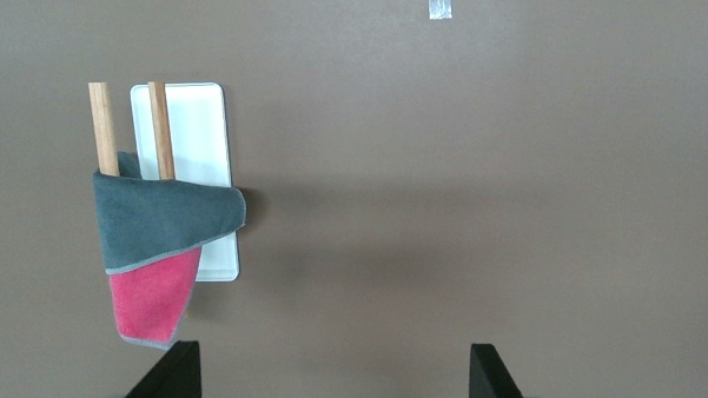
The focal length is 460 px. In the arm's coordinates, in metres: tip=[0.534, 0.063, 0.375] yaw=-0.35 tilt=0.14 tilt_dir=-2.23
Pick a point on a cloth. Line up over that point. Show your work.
Cloth: pixel (159, 244)
Where the gripper would land: (371, 161)
Offset right in the picture ≈ -0.200 m
Offset up in the picture ≈ -0.055 m
Picture right, in the arm's axes = (cos(yaw), sin(yaw)) = (cos(-0.35), sin(-0.35)) = (0.939, -0.343)
Picture up, in the arm's axes = (-sin(yaw), cos(yaw)) = (0.343, 0.939)
Move = offset right · picture right + offset up · picture up = -0.200 · (0.939, -0.343) + (-0.055) · (0.343, 0.939) = (-0.207, 0.017) m
Goal = tip + move = (0.534, 0.063) + (-0.207, 0.017) = (0.327, 0.080) m
Distance to move = √((-0.207)² + 0.017²) = 0.208 m
Lined up before moving (within 0.02 m)? 0.208 ≥ 0.02, so no
